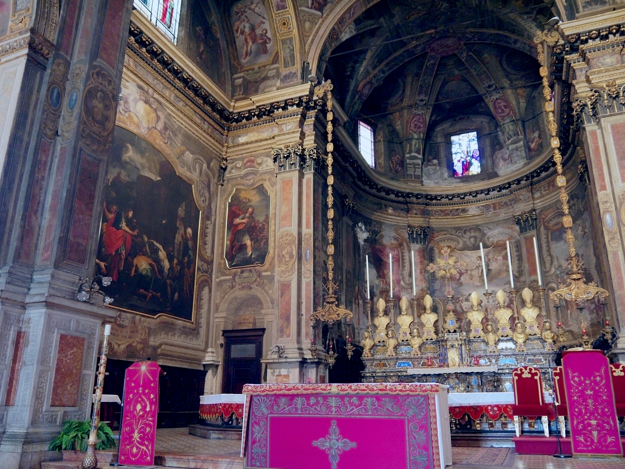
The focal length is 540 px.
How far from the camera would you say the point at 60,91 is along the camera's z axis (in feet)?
29.4

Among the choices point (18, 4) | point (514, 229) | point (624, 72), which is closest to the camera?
point (18, 4)

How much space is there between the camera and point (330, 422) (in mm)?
6602

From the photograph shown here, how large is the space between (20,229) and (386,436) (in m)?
5.92

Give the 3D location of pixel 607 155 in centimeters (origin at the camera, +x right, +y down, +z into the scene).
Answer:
(656, -176, 1193)

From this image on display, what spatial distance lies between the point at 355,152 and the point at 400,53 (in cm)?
450

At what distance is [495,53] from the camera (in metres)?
19.8

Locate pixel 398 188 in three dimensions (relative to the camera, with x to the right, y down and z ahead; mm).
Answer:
(3276, -1748, 20440)

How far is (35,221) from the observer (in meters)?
8.11

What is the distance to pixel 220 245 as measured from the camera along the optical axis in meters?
15.1

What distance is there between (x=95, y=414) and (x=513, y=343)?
31.4ft

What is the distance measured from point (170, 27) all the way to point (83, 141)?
689 centimetres

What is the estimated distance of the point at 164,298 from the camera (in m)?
12.6

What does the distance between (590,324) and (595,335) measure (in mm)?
453

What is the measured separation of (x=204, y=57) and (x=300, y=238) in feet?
20.0

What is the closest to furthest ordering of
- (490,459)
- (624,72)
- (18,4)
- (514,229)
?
(490,459)
(18,4)
(624,72)
(514,229)

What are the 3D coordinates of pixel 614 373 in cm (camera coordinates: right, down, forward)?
(480, 221, 850)

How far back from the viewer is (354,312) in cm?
1724

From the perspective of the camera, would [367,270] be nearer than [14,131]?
No

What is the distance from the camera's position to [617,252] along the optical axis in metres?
11.2

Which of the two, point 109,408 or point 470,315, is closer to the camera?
point 109,408

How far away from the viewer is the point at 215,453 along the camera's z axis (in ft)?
25.5

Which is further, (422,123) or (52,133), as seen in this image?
(422,123)
